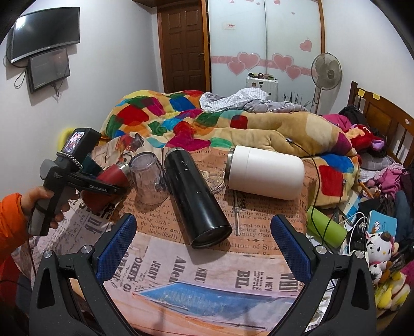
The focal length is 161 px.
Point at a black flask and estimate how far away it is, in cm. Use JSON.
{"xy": [196, 196], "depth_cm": 23.2}
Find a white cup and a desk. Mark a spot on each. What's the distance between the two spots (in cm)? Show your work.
White cup: pixel (264, 176), depth ≈ 24.6 cm
Desk: pixel (232, 273), depth ≈ 19.3 cm
Difference across the image ≈ 15.1 cm
Depth difference = 24.6 − 19.3 = 5.3 cm
Straight-line distance = √(difference across the image² + depth difference²) = √(15.1² + 5.3²) = 16.0 cm
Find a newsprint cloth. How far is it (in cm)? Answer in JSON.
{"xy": [207, 271], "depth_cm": 19.9}
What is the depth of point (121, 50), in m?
1.41
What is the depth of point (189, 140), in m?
0.64
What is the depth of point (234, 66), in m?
1.67
